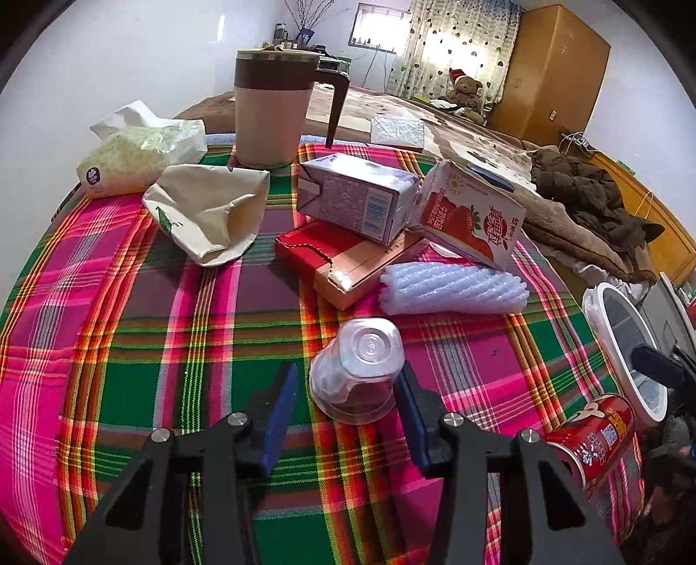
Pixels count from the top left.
The surface at (158, 201) — depth in cm? No need to be exact. Leave out the unit.
15
I need to know: is the surface at (326, 109) nearer the camera than the surface at (407, 277) is?
no
Give the 3D distance separating the surface at (158, 201) and the surface at (326, 109). Use cm. No need to be exact. Leave out the unit.
78
